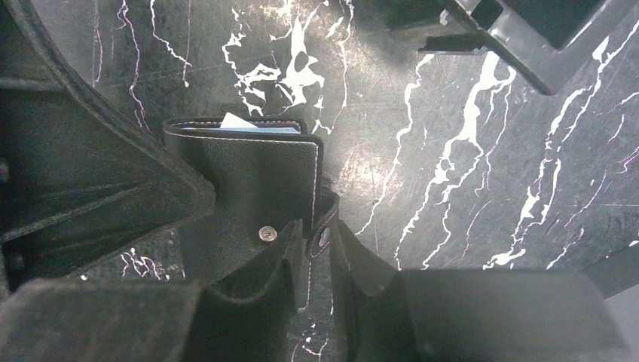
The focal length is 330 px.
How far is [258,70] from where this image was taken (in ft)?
0.534

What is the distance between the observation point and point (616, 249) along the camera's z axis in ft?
0.734

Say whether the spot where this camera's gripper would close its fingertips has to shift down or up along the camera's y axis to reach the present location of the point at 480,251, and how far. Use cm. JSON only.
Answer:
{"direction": "down", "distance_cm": 2.5}

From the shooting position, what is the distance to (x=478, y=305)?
32mm

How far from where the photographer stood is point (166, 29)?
15.3cm

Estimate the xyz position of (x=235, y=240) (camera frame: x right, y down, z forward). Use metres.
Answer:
(-0.043, 0.028, 0.166)

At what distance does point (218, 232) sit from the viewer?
0.165 meters

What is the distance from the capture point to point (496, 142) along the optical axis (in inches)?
7.37

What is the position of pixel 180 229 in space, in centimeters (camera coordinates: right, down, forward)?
(-7.3, 2.4, 17.0)

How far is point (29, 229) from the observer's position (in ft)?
0.289

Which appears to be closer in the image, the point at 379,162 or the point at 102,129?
the point at 102,129

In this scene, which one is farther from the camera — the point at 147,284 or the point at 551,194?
the point at 551,194

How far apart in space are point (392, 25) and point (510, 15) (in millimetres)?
78

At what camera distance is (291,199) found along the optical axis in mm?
159

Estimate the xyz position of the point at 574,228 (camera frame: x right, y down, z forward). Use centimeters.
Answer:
(16.9, 2.9, 21.5)

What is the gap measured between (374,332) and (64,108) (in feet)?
0.323

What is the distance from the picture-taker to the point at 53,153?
0.093 m

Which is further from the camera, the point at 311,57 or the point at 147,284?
the point at 311,57

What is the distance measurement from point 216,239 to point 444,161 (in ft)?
0.438

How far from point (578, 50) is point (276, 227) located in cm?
13.4

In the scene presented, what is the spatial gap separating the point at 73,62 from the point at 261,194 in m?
0.110

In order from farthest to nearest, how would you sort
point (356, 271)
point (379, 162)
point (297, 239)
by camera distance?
point (379, 162), point (297, 239), point (356, 271)

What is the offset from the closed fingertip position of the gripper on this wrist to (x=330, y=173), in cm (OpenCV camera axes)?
(0.8, -2.5, 3.7)

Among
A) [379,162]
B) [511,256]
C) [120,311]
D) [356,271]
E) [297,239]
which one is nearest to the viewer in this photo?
[120,311]

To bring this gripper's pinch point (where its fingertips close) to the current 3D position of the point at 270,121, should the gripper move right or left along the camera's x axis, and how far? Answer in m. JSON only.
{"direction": "left", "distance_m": 0.024}

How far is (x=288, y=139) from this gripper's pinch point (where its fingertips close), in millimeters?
41

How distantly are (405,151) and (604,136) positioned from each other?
4.74 inches
